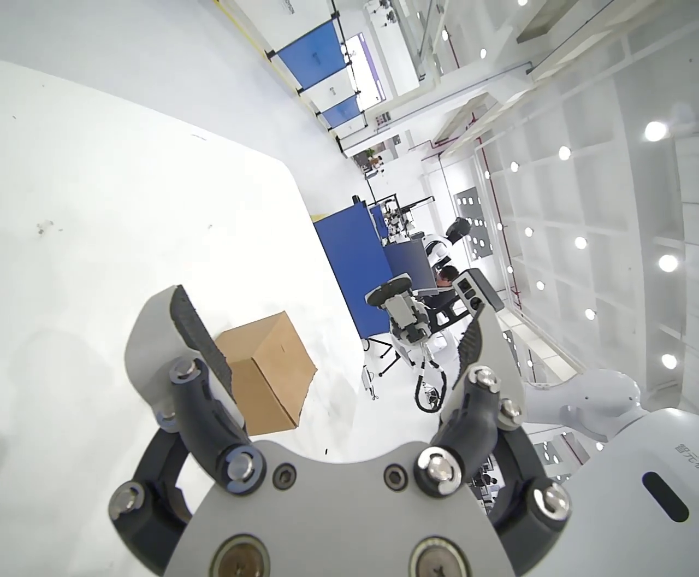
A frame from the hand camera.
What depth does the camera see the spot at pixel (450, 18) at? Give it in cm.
517 cm
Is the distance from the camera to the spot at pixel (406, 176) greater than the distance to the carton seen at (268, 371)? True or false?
true
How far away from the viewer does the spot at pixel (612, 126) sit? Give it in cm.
362 cm
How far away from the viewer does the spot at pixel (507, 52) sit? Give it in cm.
432 cm
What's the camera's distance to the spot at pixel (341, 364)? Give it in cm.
60 cm
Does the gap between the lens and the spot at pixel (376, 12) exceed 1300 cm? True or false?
false
